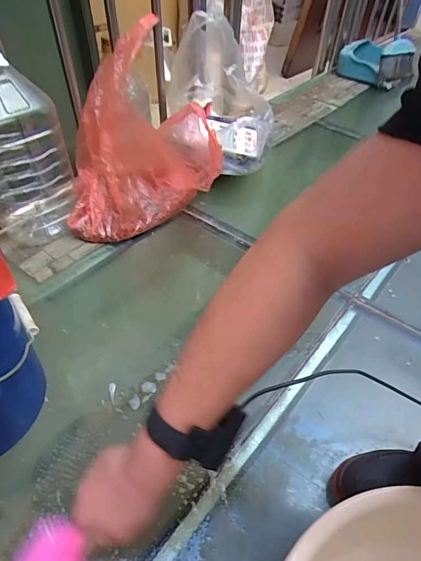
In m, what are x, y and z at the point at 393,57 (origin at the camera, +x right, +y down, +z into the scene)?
(0.706, -0.820, 1.573)

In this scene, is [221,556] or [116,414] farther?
[116,414]

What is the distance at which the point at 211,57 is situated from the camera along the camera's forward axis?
103.9 cm

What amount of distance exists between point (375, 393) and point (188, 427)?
0.40 metres

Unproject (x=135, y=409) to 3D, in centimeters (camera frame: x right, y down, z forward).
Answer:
(-11.0, 19.5, 53.0)

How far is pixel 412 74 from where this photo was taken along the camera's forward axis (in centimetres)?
166.5

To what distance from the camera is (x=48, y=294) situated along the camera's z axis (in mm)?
705

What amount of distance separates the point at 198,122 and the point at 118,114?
0.529ft

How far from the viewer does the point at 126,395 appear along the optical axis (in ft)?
1.79

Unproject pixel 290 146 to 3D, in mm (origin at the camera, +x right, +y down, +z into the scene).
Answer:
(246, -384, 1203)

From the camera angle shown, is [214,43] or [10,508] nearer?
[10,508]

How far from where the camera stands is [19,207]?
0.84m

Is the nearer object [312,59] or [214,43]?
[214,43]

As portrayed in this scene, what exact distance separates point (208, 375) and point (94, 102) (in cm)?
65.8

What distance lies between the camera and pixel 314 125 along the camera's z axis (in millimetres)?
1329

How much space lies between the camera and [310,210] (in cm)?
26.9

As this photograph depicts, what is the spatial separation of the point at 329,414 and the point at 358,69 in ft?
5.03

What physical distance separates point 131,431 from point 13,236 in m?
0.51

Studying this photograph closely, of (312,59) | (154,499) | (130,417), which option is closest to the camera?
(154,499)

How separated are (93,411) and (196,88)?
92.0cm

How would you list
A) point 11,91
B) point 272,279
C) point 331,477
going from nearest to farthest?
1. point 272,279
2. point 331,477
3. point 11,91

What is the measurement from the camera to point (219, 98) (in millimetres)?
1141

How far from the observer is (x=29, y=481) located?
17.76 inches
